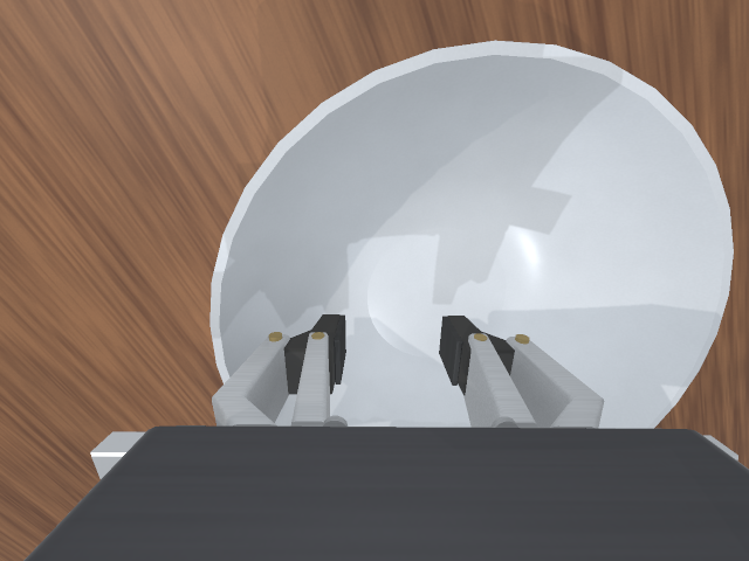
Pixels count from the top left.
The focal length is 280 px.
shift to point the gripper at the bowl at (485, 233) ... 5 cm to the right, 4 cm up.
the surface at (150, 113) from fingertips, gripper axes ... 10 cm to the left, 9 cm up, 2 cm forward.
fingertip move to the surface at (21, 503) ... 25 cm to the left, 14 cm down, 2 cm forward.
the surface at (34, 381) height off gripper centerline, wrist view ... 4 cm down.
